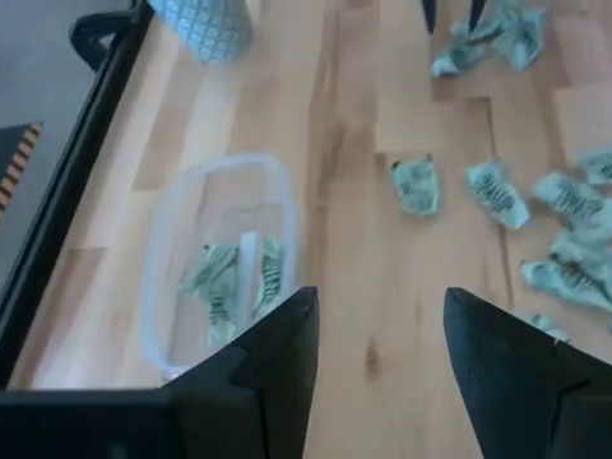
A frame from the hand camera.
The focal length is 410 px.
- Must the end effector translate rightward to align with the green packet at pixel 492,190? True or false?
- true
- Looking down the gripper's axis, how far ahead of the tips is the green packet at pixel 492,190?
- 6.6 inches
- What's the horizontal offset of the container at pixel 227,204 from the tool tip in this view?
- 4.1 inches left
